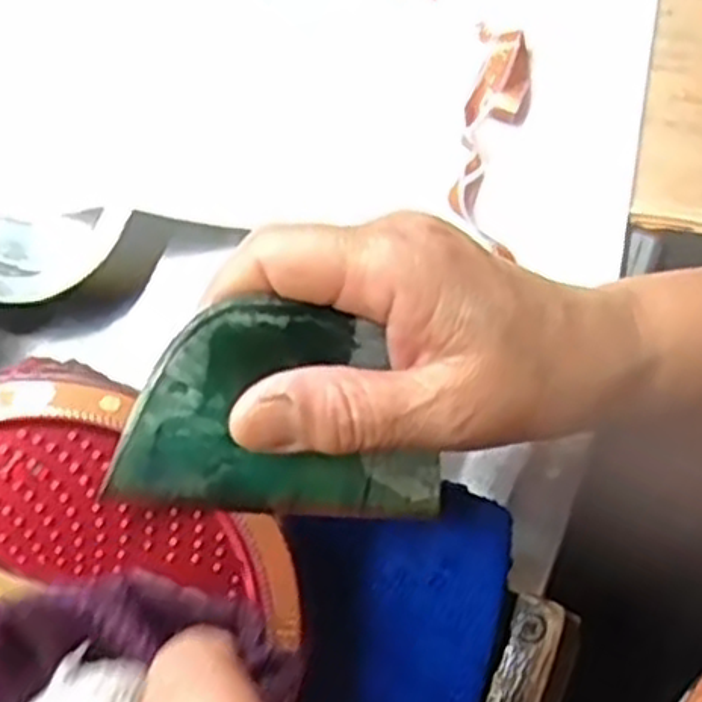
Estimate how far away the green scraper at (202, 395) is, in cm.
26.4
